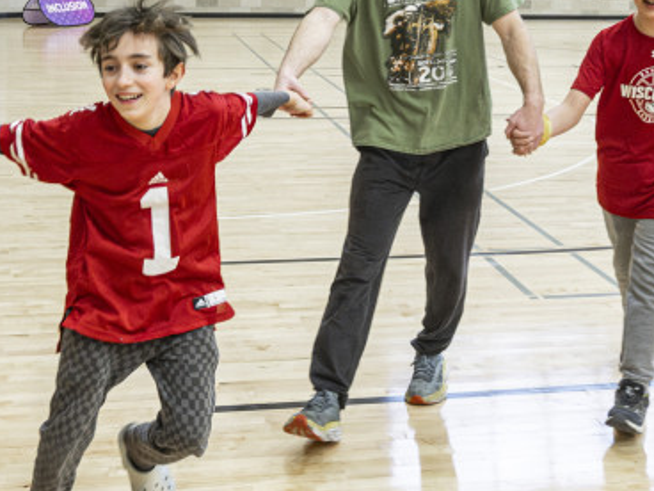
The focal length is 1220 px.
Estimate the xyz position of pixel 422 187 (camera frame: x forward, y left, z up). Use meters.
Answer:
(4.06, -0.31, 0.19)

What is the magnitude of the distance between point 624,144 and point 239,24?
16533 millimetres

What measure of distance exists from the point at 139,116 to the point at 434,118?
4.54 feet

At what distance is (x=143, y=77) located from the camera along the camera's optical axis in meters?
2.80

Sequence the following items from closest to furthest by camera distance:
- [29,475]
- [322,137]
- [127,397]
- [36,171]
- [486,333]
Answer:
[36,171] → [29,475] → [127,397] → [486,333] → [322,137]

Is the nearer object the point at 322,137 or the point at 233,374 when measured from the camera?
the point at 233,374

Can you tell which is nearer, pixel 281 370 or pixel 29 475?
pixel 29 475

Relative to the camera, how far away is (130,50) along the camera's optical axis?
2.78 m

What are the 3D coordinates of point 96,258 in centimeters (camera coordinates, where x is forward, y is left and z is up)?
(293, 56, -3)

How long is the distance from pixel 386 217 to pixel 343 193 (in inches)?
164

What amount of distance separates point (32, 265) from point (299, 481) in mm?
2868

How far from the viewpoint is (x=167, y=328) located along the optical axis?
294 centimetres

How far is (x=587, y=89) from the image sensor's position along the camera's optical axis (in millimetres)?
4177

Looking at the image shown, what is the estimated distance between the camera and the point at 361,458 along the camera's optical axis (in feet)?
12.9

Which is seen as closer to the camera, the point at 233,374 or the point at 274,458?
the point at 274,458

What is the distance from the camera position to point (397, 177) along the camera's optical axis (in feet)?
13.1

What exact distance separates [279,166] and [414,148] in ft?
16.9

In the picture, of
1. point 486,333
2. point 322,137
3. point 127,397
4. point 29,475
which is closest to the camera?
point 29,475

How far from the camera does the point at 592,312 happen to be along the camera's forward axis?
5568 mm

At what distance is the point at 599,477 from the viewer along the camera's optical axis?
382 centimetres

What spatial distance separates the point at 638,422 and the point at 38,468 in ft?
6.78

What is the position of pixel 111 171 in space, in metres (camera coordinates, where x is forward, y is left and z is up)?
(2.88, 0.51, 0.17)

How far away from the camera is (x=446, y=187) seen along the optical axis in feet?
13.3
